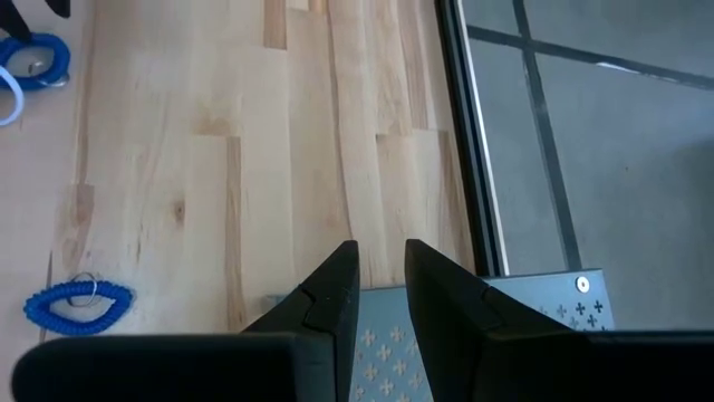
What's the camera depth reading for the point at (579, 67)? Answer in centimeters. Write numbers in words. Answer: one hundred eighty-six centimetres
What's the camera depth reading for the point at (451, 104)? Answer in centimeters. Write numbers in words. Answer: forty-one centimetres
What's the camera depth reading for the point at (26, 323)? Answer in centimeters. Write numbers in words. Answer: twenty-four centimetres
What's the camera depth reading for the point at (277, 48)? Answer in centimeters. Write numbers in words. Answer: thirty-six centimetres
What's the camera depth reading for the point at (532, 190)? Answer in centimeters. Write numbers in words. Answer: one hundred fifty-five centimetres
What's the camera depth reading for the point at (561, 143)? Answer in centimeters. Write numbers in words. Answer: one hundred sixty-eight centimetres
